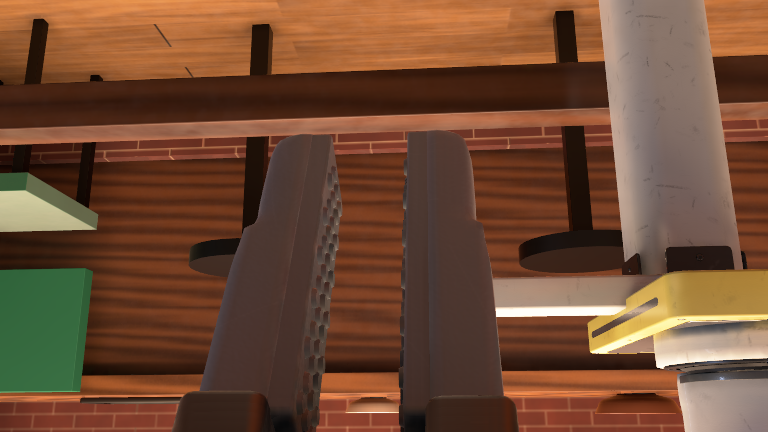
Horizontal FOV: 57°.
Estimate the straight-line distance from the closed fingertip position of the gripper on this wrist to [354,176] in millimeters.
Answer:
2175

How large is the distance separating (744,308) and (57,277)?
208.0cm

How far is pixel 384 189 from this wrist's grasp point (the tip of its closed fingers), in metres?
2.151

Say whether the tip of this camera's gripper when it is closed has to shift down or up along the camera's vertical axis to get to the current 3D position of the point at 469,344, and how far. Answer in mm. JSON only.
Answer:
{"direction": "down", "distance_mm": 25}

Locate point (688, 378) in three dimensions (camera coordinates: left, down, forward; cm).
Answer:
(-21.2, 11.3, 49.6)

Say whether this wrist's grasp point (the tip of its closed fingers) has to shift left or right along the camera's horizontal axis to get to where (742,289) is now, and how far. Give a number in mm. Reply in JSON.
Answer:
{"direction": "right", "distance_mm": 225}

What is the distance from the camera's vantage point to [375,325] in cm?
216.4

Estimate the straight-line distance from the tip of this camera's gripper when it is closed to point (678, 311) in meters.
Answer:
0.371

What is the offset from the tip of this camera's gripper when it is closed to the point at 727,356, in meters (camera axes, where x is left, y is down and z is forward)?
(-0.222, 0.099, 0.325)

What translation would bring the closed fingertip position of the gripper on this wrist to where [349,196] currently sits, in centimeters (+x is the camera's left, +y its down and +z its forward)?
(10.9, -5.4, 215.2)

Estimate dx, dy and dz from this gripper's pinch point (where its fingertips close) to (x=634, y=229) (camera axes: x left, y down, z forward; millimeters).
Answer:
(-230, 21, 517)

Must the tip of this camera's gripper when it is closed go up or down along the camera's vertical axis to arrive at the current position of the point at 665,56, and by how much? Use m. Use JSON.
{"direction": "up", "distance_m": 0.140}

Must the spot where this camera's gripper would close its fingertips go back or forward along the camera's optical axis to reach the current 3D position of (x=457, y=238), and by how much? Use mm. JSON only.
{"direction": "back", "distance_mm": 27}

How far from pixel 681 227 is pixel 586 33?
62.82 inches

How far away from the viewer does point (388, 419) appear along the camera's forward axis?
3.894 metres

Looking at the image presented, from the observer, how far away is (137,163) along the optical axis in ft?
7.768

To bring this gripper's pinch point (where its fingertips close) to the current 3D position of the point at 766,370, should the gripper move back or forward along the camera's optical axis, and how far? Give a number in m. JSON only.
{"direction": "forward", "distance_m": 0.362}

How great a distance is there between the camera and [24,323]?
210.1 centimetres

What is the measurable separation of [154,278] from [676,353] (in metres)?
2.000

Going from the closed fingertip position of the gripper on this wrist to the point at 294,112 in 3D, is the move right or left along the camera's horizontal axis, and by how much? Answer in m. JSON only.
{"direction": "left", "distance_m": 0.103}
